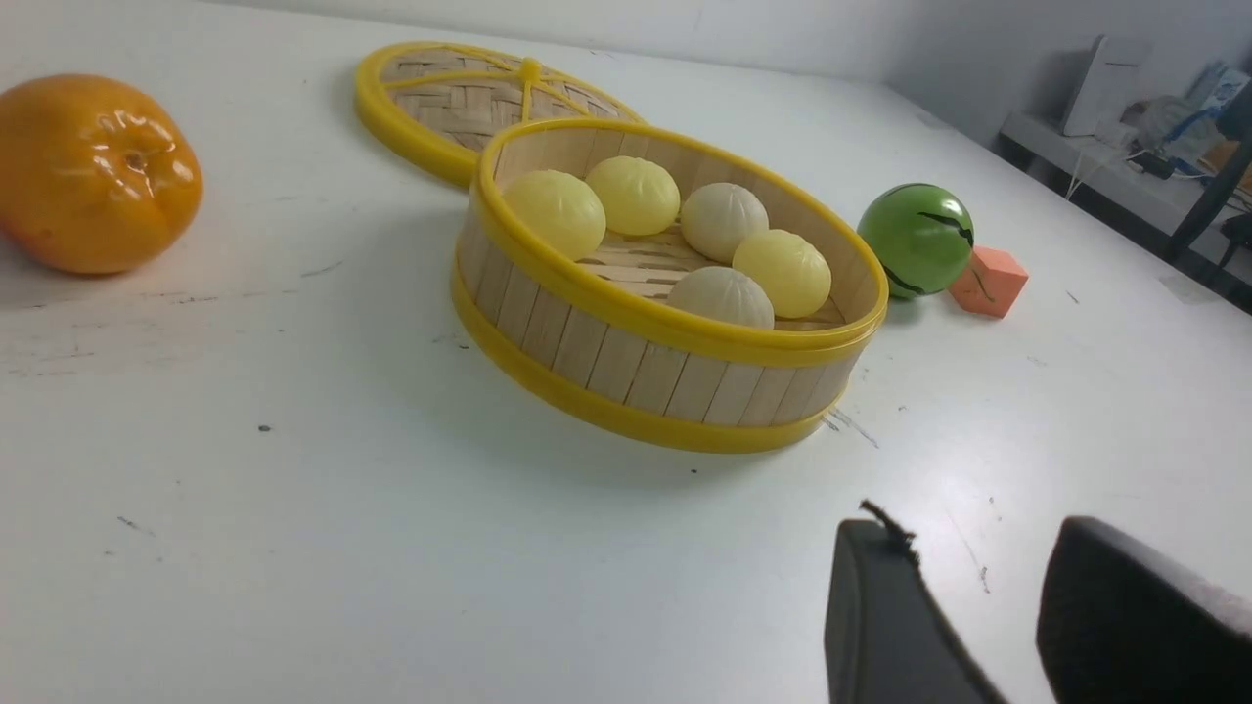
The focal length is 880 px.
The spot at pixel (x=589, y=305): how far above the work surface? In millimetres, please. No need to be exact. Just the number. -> 55
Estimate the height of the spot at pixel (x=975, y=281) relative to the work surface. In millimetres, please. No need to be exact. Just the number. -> 24
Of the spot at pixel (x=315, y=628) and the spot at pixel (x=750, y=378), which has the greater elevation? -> spot at pixel (x=750, y=378)
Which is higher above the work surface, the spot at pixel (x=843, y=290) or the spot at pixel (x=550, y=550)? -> spot at pixel (x=843, y=290)
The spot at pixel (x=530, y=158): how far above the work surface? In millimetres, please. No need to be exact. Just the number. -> 49
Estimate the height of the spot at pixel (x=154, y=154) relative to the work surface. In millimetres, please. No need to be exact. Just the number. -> 55
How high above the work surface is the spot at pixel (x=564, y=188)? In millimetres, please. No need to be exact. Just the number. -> 63
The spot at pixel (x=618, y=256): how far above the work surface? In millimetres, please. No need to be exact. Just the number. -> 30
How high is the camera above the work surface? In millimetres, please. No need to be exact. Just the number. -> 244
